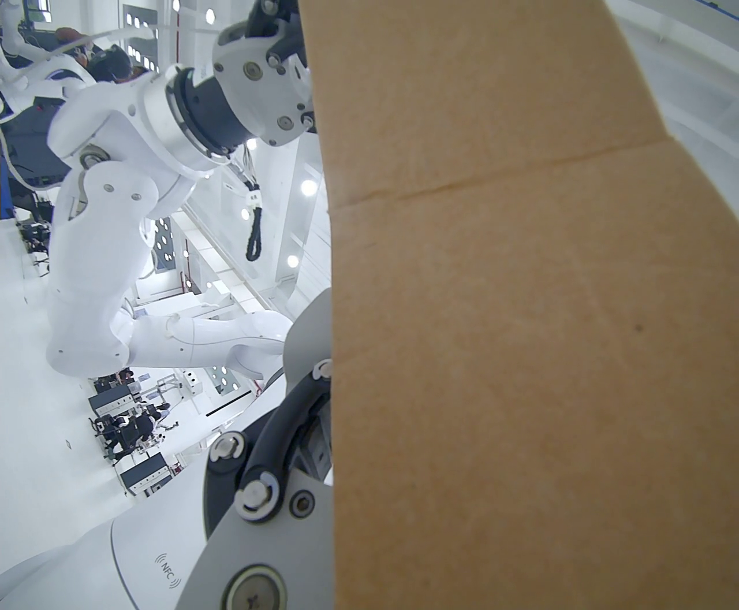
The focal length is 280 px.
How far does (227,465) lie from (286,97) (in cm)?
21.6

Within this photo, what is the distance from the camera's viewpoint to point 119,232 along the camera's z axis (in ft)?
0.70

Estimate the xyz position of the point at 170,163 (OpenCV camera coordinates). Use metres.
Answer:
(-0.143, -0.112, 0.200)

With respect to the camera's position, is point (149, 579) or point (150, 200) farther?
point (149, 579)

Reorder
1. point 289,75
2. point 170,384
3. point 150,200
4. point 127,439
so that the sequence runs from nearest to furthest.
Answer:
point 289,75 → point 150,200 → point 127,439 → point 170,384

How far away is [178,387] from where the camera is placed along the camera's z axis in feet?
19.29

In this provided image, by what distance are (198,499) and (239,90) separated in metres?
0.43

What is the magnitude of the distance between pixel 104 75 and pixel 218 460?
2.62m

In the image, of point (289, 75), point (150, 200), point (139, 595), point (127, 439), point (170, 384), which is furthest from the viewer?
point (170, 384)

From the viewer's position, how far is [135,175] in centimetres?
19.9

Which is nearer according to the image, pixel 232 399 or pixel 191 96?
pixel 191 96

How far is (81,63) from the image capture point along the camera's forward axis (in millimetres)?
1420

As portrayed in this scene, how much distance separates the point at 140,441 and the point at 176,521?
685.7cm

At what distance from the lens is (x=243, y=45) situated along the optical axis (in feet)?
0.50

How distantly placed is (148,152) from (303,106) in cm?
12.2

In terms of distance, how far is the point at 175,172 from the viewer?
212mm

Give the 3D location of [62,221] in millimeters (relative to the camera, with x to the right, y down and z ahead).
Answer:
(-238, -73, 204)

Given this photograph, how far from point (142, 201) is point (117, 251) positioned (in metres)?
0.05

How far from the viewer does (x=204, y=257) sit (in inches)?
236.90

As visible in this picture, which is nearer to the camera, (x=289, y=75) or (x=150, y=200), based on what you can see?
(x=289, y=75)

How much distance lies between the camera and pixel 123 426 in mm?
5107

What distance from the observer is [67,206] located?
20.3cm

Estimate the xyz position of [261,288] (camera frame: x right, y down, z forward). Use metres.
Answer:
(-2.282, -0.545, 6.394)
